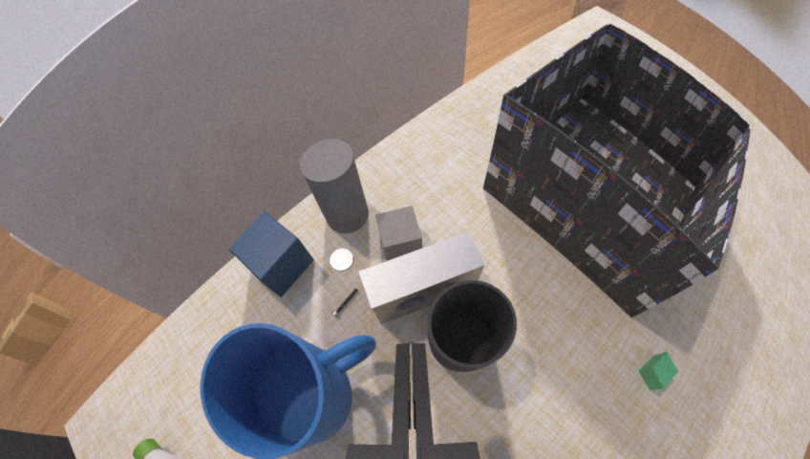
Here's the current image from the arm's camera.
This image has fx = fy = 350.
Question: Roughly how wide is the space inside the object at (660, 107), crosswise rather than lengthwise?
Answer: ~19.3cm

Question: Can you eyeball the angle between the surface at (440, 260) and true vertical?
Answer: ~90°

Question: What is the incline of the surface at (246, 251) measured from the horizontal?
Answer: ~0°

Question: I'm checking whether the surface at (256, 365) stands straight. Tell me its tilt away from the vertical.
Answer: ~0°

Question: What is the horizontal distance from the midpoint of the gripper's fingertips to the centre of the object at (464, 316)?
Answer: ~4.5cm

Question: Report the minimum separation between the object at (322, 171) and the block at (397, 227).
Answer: ~1.7cm

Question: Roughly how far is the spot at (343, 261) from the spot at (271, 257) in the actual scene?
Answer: ~6.9cm

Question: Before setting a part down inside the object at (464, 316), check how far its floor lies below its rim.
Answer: ~7.2cm

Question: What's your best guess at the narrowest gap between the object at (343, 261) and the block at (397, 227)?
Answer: ~2.9cm

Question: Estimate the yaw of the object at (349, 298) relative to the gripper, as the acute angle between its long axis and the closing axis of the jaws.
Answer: ~51°

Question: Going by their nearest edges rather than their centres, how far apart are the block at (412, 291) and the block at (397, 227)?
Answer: ~1.7cm

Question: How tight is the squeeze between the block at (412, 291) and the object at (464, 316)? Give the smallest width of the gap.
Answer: ~1.1cm

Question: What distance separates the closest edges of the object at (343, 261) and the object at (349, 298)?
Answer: ~2.1cm

